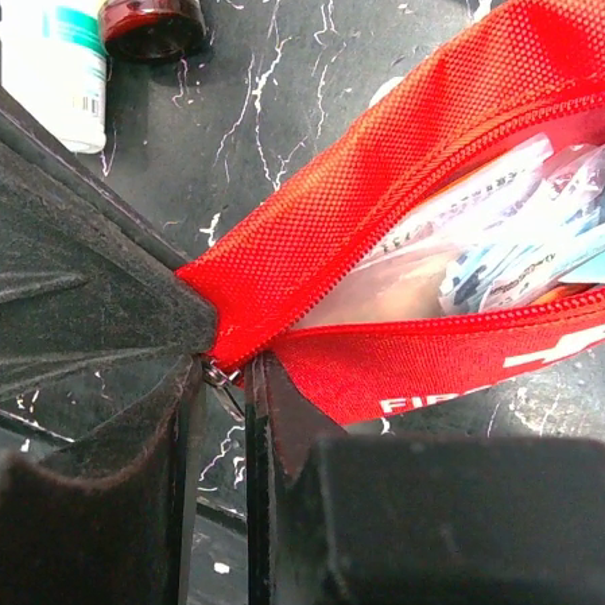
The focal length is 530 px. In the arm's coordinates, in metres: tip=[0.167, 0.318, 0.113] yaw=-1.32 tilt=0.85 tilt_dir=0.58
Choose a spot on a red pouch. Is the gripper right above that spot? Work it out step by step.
Red pouch: pixel (580, 61)
Going straight down, the gripper lands at: (305, 320)
Gap right in the image: about 0.084 m
Gap up in the image: about 0.073 m
Image right, in the arm's axes = (cos(yaw), sin(yaw)) = (cos(-1.32), sin(-1.32)) = (0.248, -0.969)
Image up, in the arm's axes = (-sin(yaw), cos(yaw)) = (0.969, 0.248)
Move = gap right * image right + gap up * image up = 0.084 * (0.248, -0.969) + 0.073 * (0.969, 0.248) = (0.092, -0.063) m
Goal = tip + move = (0.167, 0.318) + (0.092, -0.063) = (0.259, 0.255) m
Distance to move = sqrt(0.092^2 + (-0.063)^2) = 0.112 m
Lined up (within 0.02 m)? 0.112 >= 0.02, so no
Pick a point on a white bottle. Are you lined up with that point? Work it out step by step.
White bottle: pixel (53, 59)
Going straight down, the gripper lands at: (305, 320)
Gap right in the image: about -0.099 m
Gap up in the image: about 0.111 m
Image right, in the arm's axes = (cos(yaw), sin(yaw)) = (cos(-1.32), sin(-1.32)) = (0.248, -0.969)
Image up, in the arm's axes = (-sin(yaw), cos(yaw)) = (0.969, 0.248)
Move = gap right * image right + gap up * image up = -0.099 * (0.248, -0.969) + 0.111 * (0.969, 0.248) = (0.083, 0.123) m
Goal = tip + move = (0.167, 0.318) + (0.083, 0.123) = (0.250, 0.441) m
Distance to move = sqrt(0.083^2 + 0.123^2) = 0.148 m
Lined up (within 0.02 m)? 0.148 >= 0.02, so no
